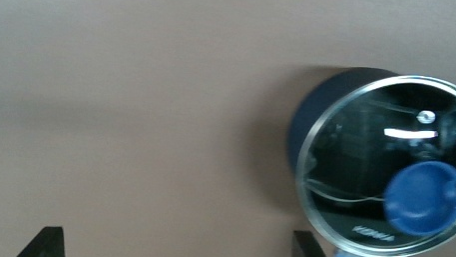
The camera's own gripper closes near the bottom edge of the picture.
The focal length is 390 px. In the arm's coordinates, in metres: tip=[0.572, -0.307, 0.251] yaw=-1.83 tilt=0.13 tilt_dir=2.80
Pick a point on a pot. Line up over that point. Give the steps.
Pot: at (307, 123)
Spot straight below the gripper: (195, 112)
Gap right in the image ≈ 0.102 m
Gap up in the image ≈ 0.004 m
Image right, in the arm's axes = (cos(yaw), sin(yaw)) = (cos(-1.83), sin(-1.83)) = (-0.256, -0.967)
Image up, in the arm's axes = (-sin(yaw), cos(yaw)) = (0.967, -0.256)
Move = gap right * image right + gap up * image up = 0.102 * (-0.256, -0.967) + 0.004 * (0.967, -0.256) = (-0.022, -0.100) m
Target = tip + move = (0.572, -0.307) + (-0.022, -0.100) = (0.550, -0.407) m
Distance to move = sqrt((-0.022)^2 + (-0.100)^2) = 0.102 m
Already lined up (within 0.02 m)? 0.102 >= 0.02, so no
